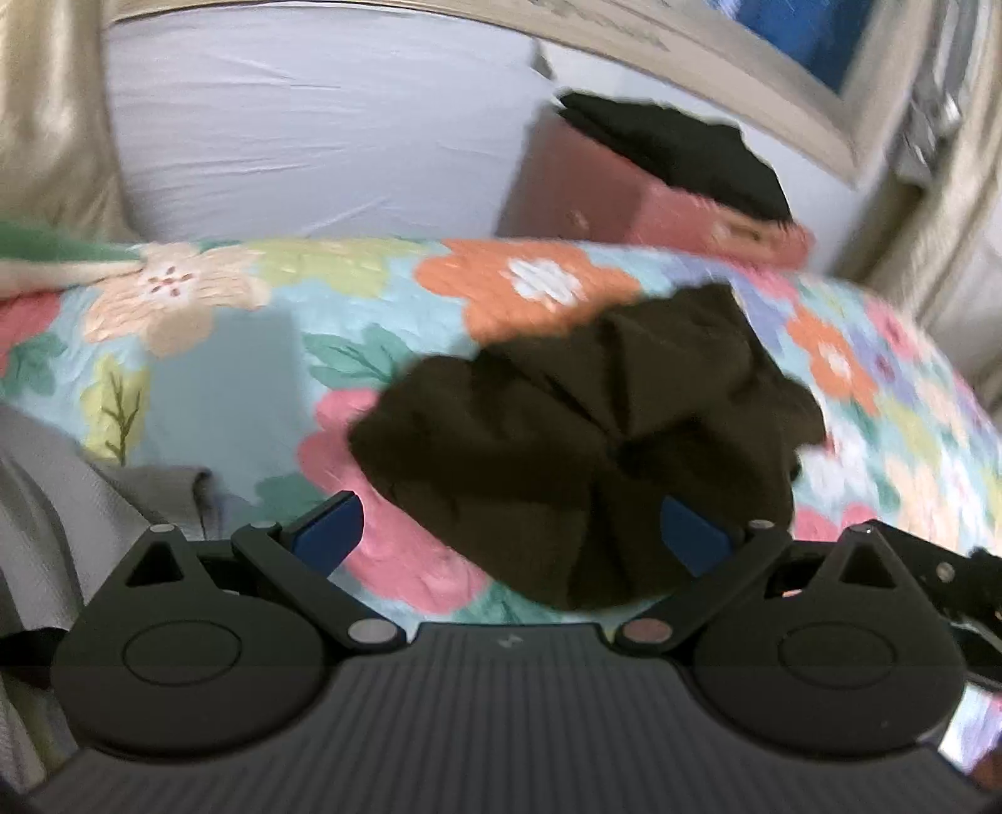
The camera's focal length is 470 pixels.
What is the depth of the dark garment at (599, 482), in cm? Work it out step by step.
Actual size ≈ 13.6 cm
Opposite edges: (560, 337), (632, 599)
Size in the image = √((632 − 560)² + (599 − 337)²) = 272 px
Depth = focal length × actual size / size in the image = 470 × 13.6 / 272 = 23.5 cm
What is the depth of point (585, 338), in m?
0.243
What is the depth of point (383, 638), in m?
0.061
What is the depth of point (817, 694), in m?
0.042
